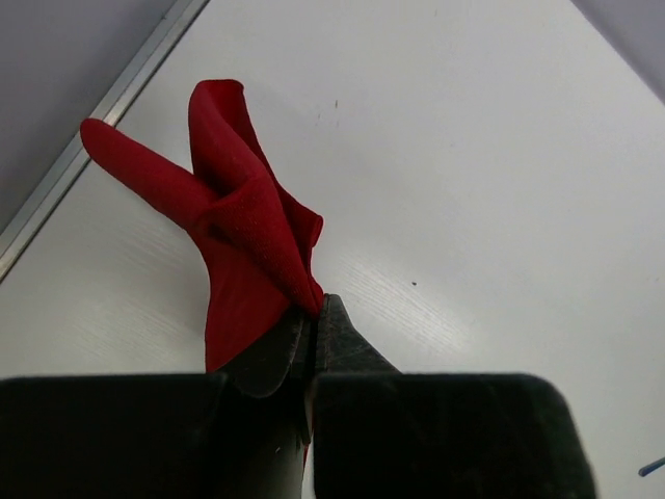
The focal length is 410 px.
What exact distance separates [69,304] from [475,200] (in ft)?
1.393

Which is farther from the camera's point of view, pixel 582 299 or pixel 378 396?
pixel 582 299

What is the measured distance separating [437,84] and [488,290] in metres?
0.242

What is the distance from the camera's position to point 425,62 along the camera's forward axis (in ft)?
1.433

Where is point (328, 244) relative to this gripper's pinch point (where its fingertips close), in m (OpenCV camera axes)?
(-0.001, -0.027, 0.272)

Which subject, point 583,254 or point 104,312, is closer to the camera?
point 104,312

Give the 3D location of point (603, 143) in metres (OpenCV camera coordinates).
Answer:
(0.342, -0.142, 0.514)

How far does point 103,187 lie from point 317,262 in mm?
209

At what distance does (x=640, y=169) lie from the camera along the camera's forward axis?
536mm

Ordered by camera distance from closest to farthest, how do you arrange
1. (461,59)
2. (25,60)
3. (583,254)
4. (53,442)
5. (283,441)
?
1. (53,442)
2. (283,441)
3. (25,60)
4. (461,59)
5. (583,254)

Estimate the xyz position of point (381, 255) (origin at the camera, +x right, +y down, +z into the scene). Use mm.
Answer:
(50, 0, 439)

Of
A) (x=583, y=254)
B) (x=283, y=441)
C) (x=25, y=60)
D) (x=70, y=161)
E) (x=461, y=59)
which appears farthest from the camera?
(x=583, y=254)

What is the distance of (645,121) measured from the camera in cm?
53.3

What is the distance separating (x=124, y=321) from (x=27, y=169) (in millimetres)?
148

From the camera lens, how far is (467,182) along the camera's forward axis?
0.462m

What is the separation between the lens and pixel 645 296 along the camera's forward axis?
553mm

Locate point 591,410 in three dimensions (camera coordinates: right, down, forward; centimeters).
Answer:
(34.4, 20.7, 53.9)

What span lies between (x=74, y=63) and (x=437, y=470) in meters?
0.377

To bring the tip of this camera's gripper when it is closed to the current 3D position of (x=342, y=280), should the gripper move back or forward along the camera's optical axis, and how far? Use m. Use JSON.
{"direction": "forward", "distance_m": 0.279}

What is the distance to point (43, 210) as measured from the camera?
0.346 meters

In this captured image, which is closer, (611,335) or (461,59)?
(461,59)

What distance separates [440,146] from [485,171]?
6.5cm

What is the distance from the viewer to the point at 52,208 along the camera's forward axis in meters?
0.348

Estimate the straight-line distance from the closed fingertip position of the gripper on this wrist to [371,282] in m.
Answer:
0.292

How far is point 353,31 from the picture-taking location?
412 millimetres

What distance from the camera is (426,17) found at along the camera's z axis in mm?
433

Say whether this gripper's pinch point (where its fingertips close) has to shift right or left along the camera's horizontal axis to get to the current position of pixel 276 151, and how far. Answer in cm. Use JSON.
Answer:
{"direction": "left", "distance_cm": 5.2}
